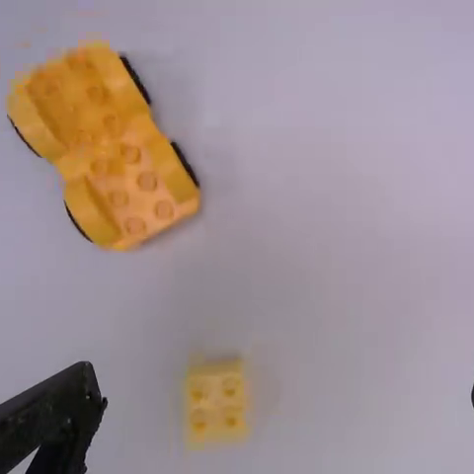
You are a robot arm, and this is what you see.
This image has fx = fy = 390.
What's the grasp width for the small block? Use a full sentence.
The real-world width of the small block is close to 31 millimeters.
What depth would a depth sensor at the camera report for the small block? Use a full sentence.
The z-distance from the camera to the small block is 197 millimeters.
